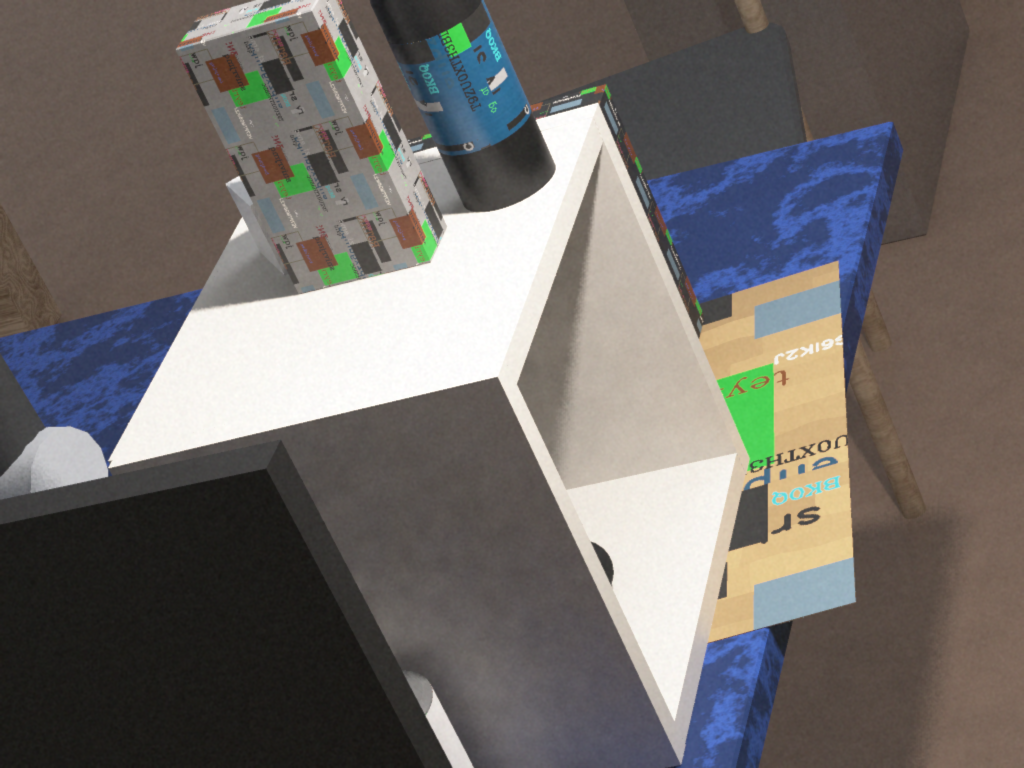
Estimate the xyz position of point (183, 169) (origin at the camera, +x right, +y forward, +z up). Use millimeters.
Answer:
(-581, 4848, 379)

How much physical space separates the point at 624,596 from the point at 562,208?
26.2 cm

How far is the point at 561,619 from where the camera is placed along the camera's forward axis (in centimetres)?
151.8

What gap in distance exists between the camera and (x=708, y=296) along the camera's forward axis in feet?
6.601

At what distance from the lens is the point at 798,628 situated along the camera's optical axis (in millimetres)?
2994

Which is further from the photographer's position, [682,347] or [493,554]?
[682,347]

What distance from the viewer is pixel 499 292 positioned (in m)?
1.515

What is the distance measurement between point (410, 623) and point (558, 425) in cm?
29.1

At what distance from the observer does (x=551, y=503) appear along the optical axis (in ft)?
4.836

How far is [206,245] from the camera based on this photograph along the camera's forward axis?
14.838 feet

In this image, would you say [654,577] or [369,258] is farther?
[654,577]

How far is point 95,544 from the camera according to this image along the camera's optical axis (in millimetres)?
1145

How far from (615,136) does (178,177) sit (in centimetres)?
301.6

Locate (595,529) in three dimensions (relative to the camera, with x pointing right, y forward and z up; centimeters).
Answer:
(5.4, 177.1, -9.4)

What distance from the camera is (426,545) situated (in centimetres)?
150.8

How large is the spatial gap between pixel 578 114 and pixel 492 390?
292 mm

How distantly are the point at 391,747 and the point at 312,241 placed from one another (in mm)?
486

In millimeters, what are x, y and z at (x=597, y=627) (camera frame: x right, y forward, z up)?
(47, 1516, -135)

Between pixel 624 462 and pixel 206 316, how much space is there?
0.318m

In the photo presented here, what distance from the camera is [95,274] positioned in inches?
181.29

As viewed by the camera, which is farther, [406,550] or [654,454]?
[654,454]
